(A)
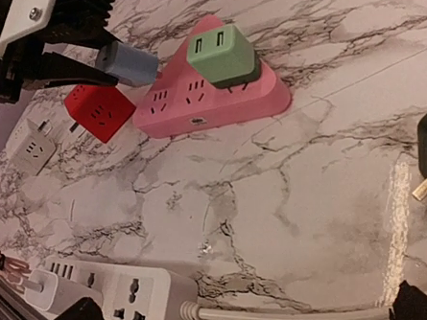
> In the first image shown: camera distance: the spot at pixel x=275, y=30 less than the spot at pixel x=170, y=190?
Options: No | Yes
No
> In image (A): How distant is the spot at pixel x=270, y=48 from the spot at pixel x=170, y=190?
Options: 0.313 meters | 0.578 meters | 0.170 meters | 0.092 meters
0.170 meters
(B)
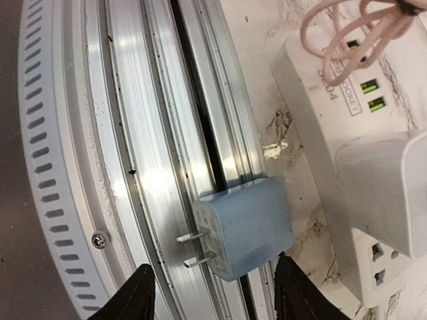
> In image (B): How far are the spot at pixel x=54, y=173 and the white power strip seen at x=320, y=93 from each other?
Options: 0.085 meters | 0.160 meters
0.160 meters
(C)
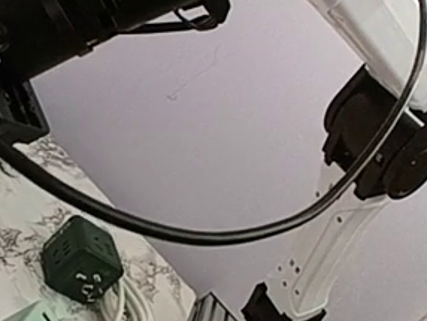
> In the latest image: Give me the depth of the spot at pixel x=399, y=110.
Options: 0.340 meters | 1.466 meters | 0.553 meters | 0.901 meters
0.340 meters
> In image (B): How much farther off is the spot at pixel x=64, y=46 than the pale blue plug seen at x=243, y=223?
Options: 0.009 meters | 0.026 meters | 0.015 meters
0.026 meters
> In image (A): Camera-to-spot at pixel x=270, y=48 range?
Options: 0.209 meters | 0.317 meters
0.317 meters
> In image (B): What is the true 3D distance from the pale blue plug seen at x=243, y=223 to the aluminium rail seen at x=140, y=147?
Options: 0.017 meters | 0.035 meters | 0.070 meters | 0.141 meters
0.070 meters
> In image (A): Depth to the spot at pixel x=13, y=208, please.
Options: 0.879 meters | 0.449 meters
0.449 meters
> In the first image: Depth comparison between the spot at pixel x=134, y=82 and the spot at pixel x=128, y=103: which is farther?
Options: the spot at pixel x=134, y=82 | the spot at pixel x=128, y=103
the spot at pixel x=128, y=103
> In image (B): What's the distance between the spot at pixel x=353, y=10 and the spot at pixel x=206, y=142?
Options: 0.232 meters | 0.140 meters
0.140 meters
